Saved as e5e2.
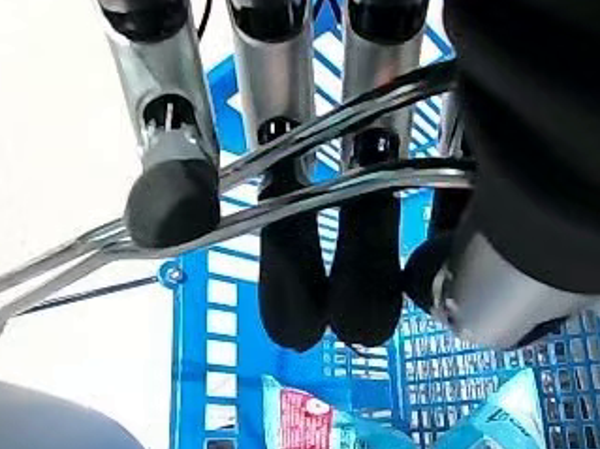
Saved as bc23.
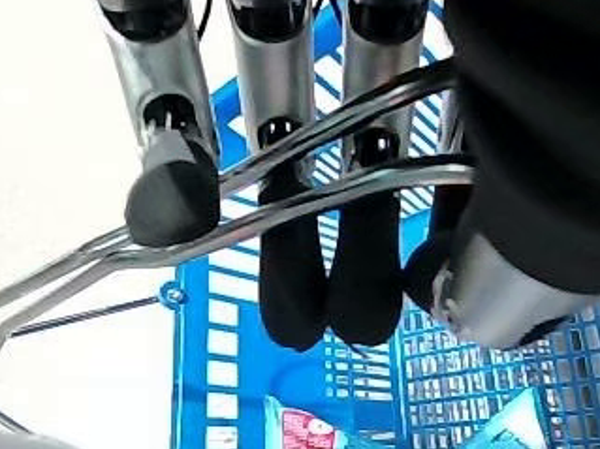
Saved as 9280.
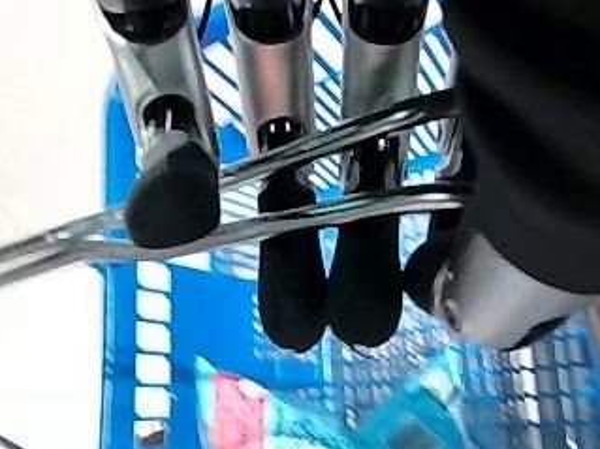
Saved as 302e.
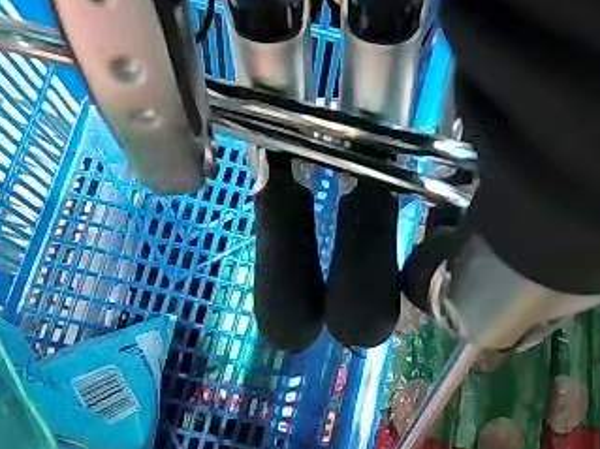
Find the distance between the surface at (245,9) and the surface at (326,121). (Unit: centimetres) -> Roughly 2.6 cm.
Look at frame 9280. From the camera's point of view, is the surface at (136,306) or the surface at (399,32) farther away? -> The more distant is the surface at (136,306).
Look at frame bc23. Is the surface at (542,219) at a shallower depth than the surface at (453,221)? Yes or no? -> Yes.
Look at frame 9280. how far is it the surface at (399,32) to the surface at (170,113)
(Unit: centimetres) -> Looks like 4.8 cm.
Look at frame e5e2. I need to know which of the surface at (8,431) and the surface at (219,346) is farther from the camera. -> It would be the surface at (219,346).
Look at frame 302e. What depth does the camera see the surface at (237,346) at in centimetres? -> Its depth is about 44.8 cm.
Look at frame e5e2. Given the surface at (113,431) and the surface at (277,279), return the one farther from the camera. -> The surface at (113,431) lies farther out.
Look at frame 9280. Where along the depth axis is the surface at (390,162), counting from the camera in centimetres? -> It's about 13.0 cm away.
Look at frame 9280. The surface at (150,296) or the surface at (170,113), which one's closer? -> The surface at (170,113) is nearer.
